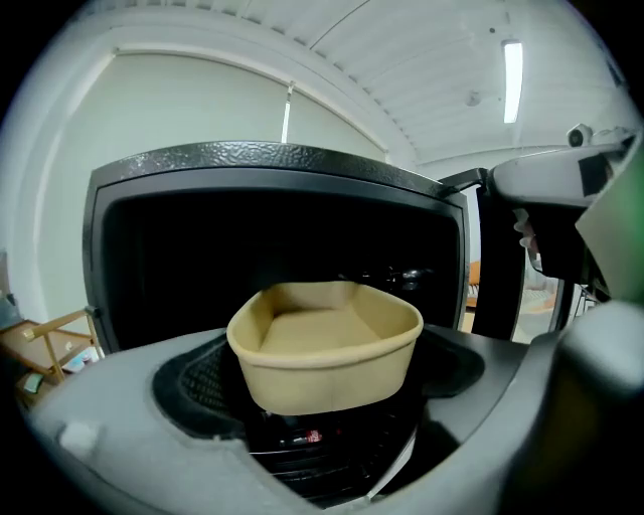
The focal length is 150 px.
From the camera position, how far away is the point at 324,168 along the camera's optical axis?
0.09 m

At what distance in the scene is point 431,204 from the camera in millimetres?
121

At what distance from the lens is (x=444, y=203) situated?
0.13m

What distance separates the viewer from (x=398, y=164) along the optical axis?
2.02 m

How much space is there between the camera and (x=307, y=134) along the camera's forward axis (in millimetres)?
1169

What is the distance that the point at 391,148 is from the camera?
2035 millimetres

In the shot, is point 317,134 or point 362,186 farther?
point 317,134

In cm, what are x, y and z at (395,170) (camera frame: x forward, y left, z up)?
(10.7, -5.9, 6.8)

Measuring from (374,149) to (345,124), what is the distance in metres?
0.65

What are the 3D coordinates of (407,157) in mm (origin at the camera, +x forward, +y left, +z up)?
(2248, -1504, 1756)

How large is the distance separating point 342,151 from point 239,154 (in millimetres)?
1786

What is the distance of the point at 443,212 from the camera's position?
0.13 m

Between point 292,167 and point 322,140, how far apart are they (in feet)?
5.27

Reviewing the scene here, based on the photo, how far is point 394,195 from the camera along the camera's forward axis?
108 millimetres

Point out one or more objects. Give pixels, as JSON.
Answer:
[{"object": "tan container", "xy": [324, 341]}]

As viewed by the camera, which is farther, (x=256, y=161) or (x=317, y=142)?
(x=317, y=142)

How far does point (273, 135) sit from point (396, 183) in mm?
1308

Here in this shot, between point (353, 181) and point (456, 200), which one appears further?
point (456, 200)
